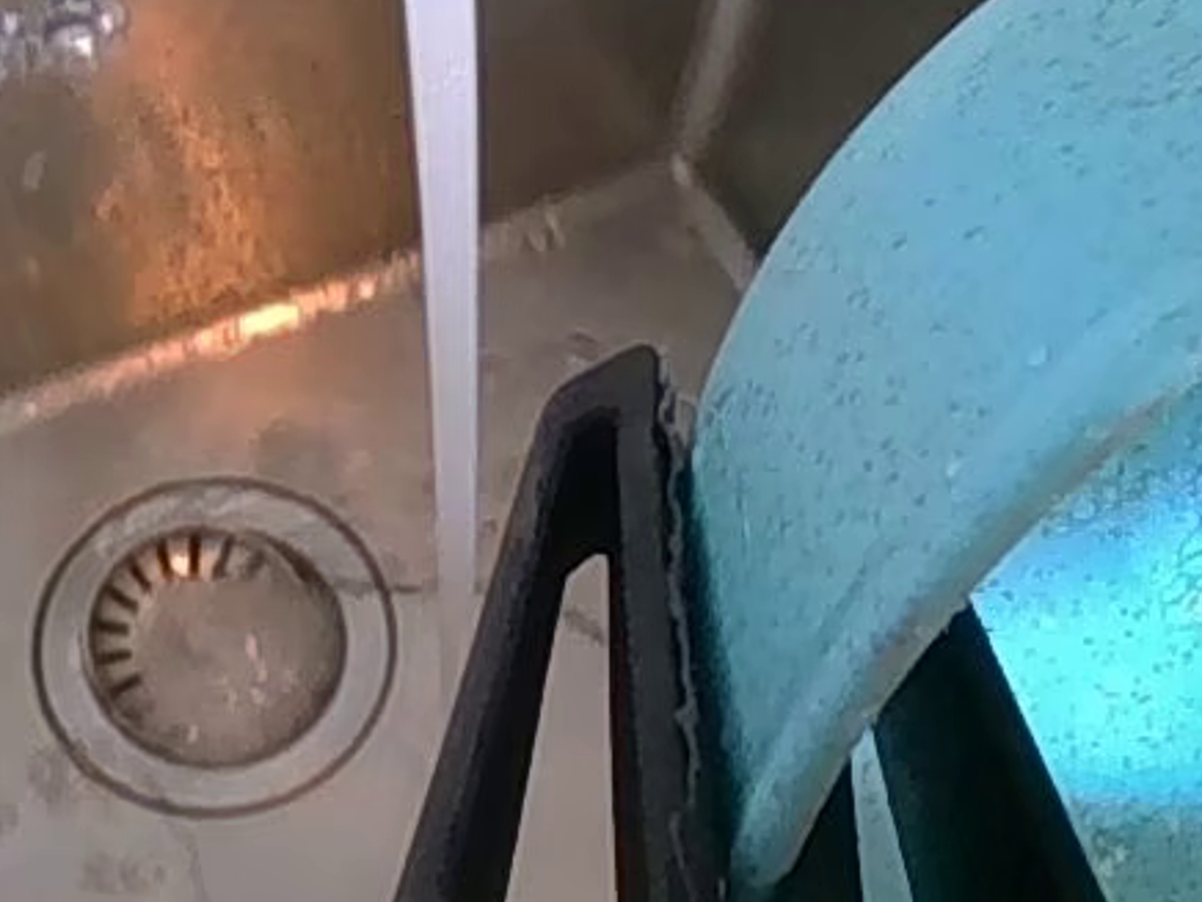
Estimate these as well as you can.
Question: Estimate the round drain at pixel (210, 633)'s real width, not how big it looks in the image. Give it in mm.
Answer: Just about 116 millimetres.

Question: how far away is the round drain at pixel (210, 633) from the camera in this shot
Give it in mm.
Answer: 588 millimetres or so.

